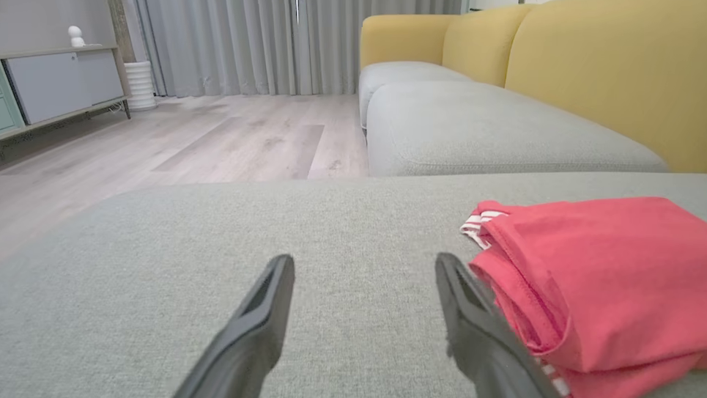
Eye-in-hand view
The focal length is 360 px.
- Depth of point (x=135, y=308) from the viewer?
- approximately 0.24 meters
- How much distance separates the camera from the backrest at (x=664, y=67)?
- approximately 0.74 meters
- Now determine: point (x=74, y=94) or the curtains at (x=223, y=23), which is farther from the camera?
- the curtains at (x=223, y=23)
